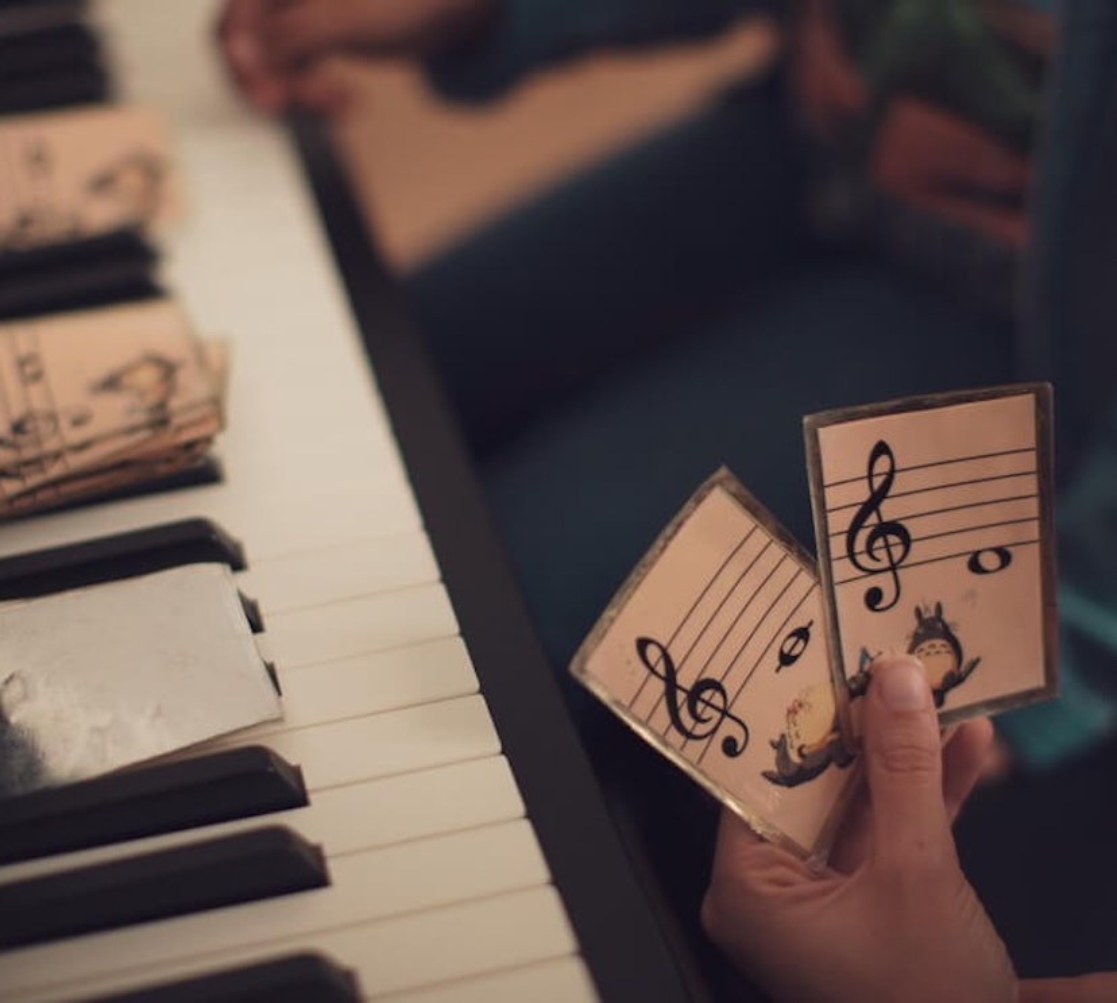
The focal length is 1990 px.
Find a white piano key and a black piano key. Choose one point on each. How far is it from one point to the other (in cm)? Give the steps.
White piano key: at (386, 743), depth: about 48.3 cm
Black piano key: at (151, 485), depth: about 54.2 cm
Difference across the image: about 9.4 cm
Depth difference = 54.2 - 48.3 = 5.9 cm
Straight-line distance = sqrt(difference across the image^2 + depth difference^2) = sqrt(9.4^2 + 5.9^2) = 11.1 cm
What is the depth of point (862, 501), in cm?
47.1
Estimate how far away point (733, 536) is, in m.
0.471
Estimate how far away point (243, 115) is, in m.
0.703
